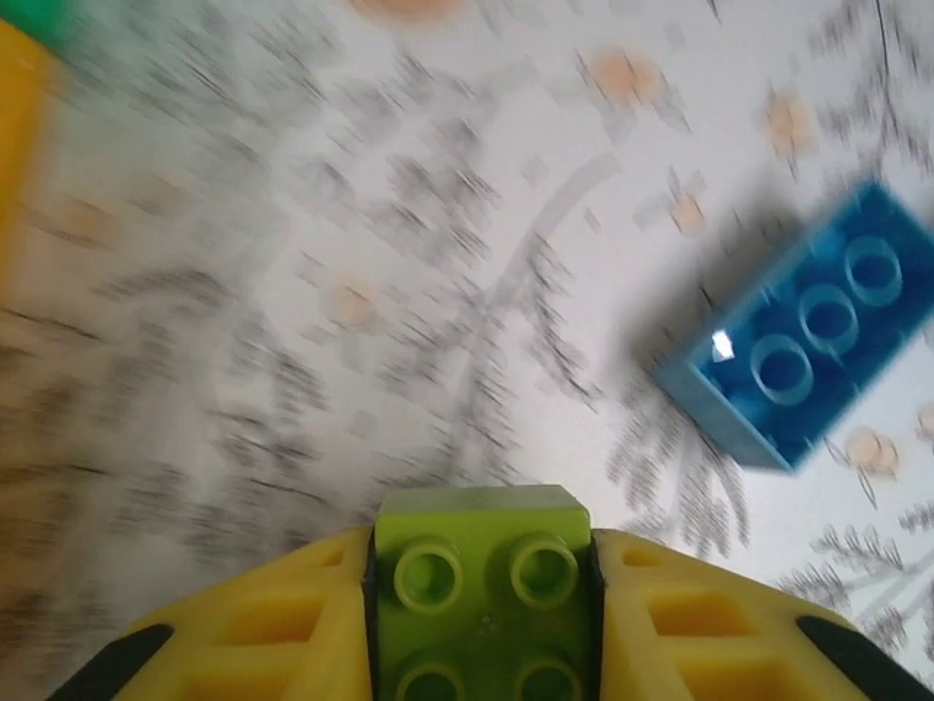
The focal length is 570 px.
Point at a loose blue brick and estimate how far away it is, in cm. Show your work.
Location: (796, 351)
Edges: (764, 276), (867, 386)
Size in pixels = sqrt((867 - 764)^2 + (386 - 276)^2) = 151 px
Actual size ≈ 3.2 cm
Depth = focal length * actual size / size in pixels = 570 * 3.2 / 151 = 12.1 cm
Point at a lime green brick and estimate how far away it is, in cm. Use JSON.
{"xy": [482, 533], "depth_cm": 8.1}
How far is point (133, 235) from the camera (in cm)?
13.6
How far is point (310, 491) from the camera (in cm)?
13.0
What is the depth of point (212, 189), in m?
0.14
